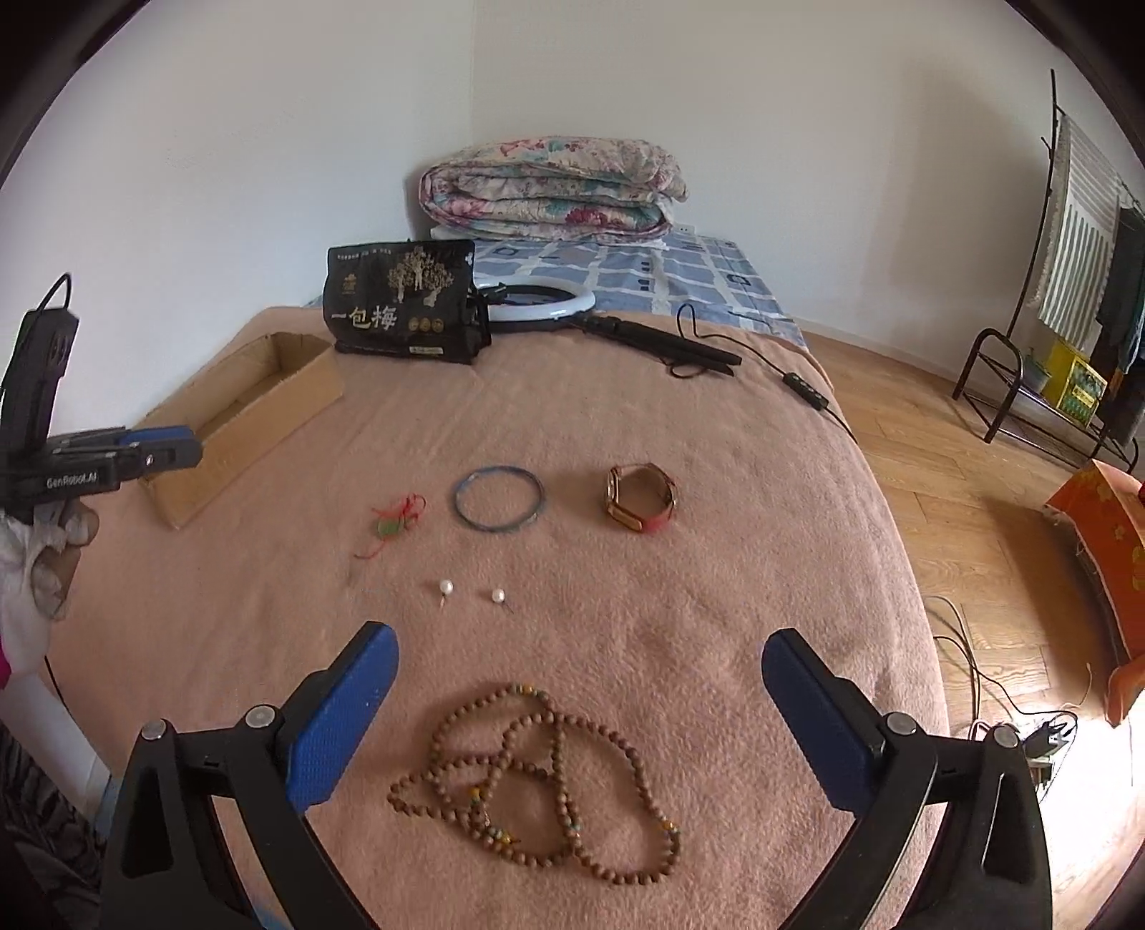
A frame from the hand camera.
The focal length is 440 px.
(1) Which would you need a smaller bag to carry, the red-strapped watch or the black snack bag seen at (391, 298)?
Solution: The red-strapped watch
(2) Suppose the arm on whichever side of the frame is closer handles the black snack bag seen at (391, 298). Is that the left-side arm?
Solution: Yes
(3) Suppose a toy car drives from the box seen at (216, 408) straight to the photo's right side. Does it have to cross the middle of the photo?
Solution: Yes
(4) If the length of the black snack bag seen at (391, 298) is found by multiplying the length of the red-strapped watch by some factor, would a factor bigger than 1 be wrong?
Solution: No
